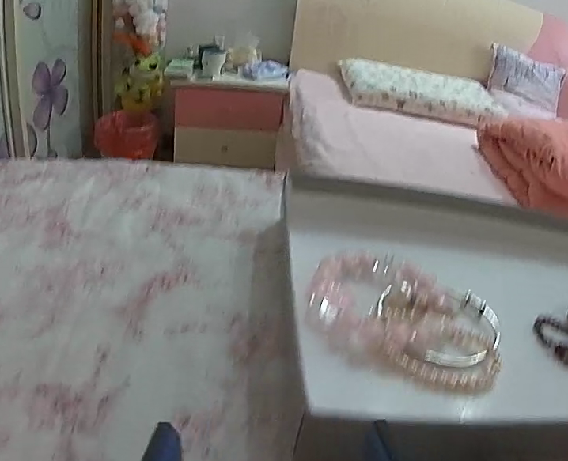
Query: If I'm looking through this camera, how far away is the point at (58, 248)?
Result: It's 0.28m away.
Query: How far is the point at (552, 29) from me, looking through this camera?
Result: Close to 2.01m.
Query: Is the point at (333, 111) further away from the camera than the point at (159, 266)? (Y/N)
Result: Y
Query: Which of the point at (39, 137) or the point at (204, 296) is the shorter distance from the camera?
Result: The point at (204, 296), it seems.
Query: How far is the point at (12, 24) from where the picture was taken?
Result: Roughly 1.21m from the viewpoint.
Query: Find the real distance, not the image one, between the point at (12, 24) and the point at (204, 296).
Result: Looks like 1.39m.
Query: how far apart the point at (159, 266) and the point at (39, 137)
Result: 1.55m or so.
